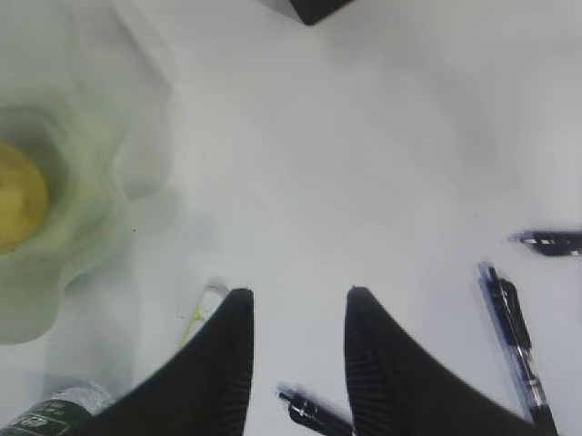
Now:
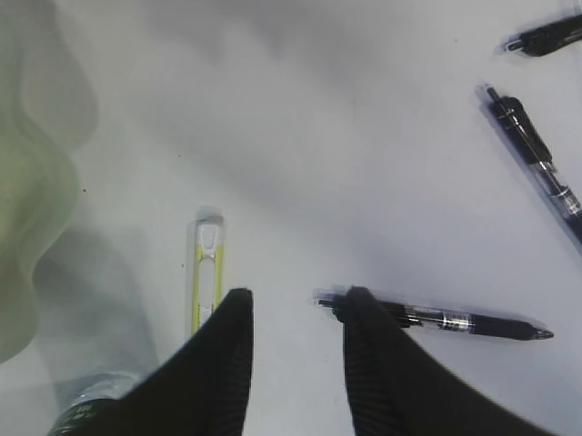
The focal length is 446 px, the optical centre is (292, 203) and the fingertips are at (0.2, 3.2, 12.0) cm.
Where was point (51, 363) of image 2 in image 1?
[52, 358]
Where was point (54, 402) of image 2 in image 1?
[39, 388]
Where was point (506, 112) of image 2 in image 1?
[501, 292]
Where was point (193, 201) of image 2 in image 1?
[213, 268]
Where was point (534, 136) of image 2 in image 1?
[519, 322]
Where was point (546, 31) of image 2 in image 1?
[558, 238]
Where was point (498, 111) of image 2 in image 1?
[494, 289]
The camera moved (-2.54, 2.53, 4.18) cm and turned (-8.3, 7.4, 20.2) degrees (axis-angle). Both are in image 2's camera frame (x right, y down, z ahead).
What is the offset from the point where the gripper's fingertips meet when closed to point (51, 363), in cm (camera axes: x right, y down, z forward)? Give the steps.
In image 1: (52, 358)
Lens distortion: small, but the parallax is too slight for a reliable depth
Depth ≈ 26.1 cm
Right of the camera ≈ -13.9 cm
Down from the camera ≈ 9.3 cm
Offset = (right, down, depth) − fingertips = (-13.9, 9.3, 26.1) − (0.2, 3.2, 12.0) = (-14.1, 6.1, 14.1) cm
Is that point where the fingertips would close? no
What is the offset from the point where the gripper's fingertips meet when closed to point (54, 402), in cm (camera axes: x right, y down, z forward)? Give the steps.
In image 1: (39, 388)
Lens distortion: small, but the parallax is too slight for a reliable depth
Depth ≈ 26.3 cm
Right of the camera ≈ -13.9 cm
Down from the camera ≈ 11.6 cm
Offset = (right, down, depth) − fingertips = (-13.9, 11.6, 26.3) − (0.2, 3.2, 12.0) = (-14.1, 8.4, 14.3) cm
Is that point where the fingertips would close? no
